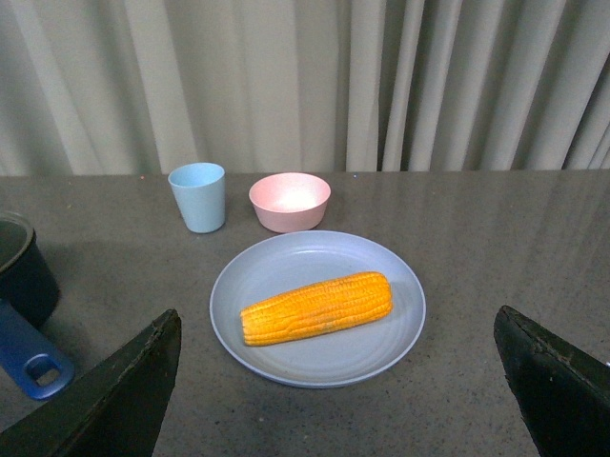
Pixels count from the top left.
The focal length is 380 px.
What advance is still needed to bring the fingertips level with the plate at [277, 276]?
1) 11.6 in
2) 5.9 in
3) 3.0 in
1) 11.6 in
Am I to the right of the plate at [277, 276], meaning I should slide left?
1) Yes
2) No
1) Yes
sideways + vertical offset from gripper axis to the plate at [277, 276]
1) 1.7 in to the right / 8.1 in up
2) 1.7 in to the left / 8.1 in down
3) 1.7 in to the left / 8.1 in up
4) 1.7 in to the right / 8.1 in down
2) 1.7 in to the left / 8.1 in down
